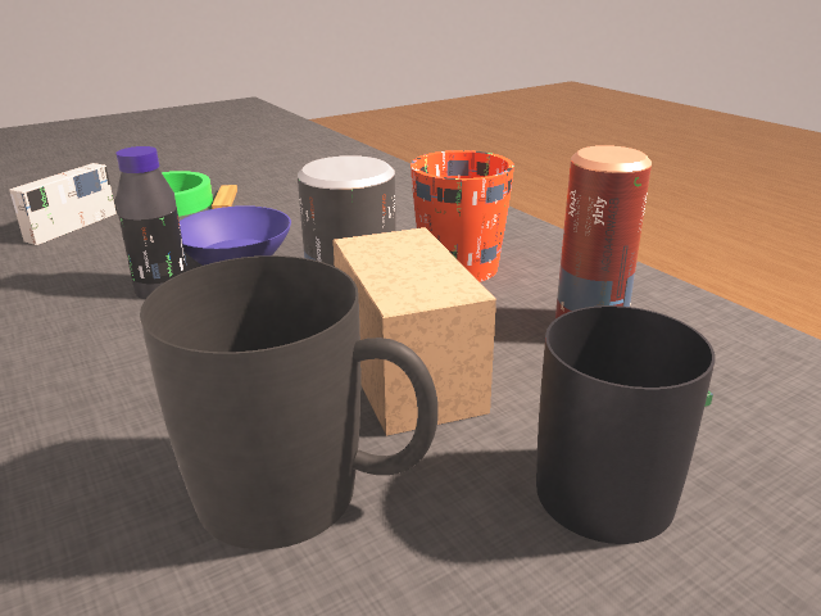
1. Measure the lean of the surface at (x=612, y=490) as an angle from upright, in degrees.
2
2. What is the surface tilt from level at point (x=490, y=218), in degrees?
84
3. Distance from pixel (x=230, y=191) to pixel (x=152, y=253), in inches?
10
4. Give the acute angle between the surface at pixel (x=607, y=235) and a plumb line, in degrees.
0
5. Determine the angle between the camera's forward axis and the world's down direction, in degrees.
62
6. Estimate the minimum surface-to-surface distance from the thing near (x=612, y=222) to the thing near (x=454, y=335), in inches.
4
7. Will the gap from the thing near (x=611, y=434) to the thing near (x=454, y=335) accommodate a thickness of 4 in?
No
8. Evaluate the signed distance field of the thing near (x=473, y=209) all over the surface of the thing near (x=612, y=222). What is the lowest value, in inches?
3
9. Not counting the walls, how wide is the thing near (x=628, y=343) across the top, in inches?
3
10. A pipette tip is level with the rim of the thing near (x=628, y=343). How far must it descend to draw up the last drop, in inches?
4
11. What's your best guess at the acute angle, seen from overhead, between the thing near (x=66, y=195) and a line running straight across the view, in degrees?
62
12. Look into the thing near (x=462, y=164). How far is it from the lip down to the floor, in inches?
4
